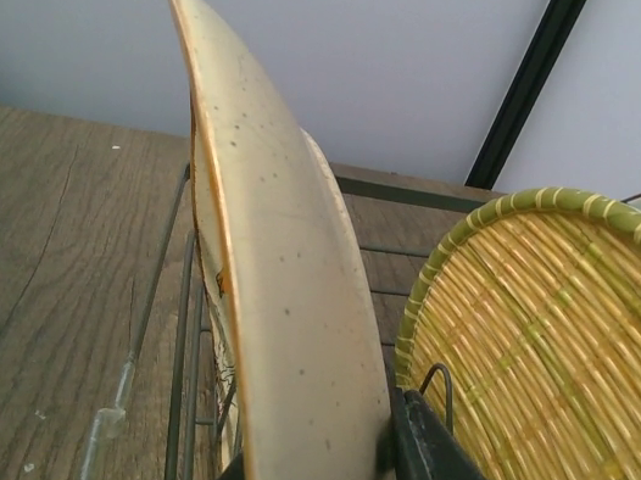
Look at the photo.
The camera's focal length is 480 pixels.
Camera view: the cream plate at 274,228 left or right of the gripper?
The cream plate at 274,228? left.
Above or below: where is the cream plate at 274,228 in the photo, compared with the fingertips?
The cream plate at 274,228 appears above the fingertips in the photo.
